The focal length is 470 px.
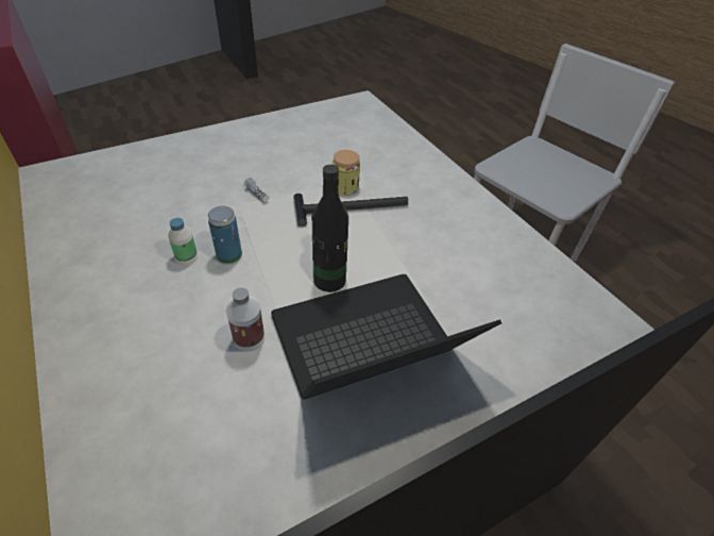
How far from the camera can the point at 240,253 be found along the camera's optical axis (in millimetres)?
1110

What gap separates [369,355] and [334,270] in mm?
198

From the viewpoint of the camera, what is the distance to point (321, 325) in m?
0.977

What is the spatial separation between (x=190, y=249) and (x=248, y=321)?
303mm

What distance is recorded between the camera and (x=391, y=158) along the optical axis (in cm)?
144.9

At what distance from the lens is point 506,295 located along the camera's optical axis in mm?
1081

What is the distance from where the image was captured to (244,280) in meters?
1.073

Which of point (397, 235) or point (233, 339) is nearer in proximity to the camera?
point (233, 339)

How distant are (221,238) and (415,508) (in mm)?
665

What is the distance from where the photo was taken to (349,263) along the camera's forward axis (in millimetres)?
1126

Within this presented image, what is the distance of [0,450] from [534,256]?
1106 mm

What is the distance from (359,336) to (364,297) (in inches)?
4.23

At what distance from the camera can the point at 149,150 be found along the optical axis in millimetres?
1425

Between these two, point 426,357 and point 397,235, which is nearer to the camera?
point 426,357

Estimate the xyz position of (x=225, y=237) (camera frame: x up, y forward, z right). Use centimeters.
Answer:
(6.7, 104.4, -29.2)

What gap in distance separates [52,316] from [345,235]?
2.104 feet

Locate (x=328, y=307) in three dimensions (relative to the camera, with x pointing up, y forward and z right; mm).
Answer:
(-85, 1012, -60)

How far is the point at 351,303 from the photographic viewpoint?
1023mm

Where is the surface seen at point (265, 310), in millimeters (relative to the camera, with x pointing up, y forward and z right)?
(-91, 1016, -199)

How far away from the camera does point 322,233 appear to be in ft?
3.072
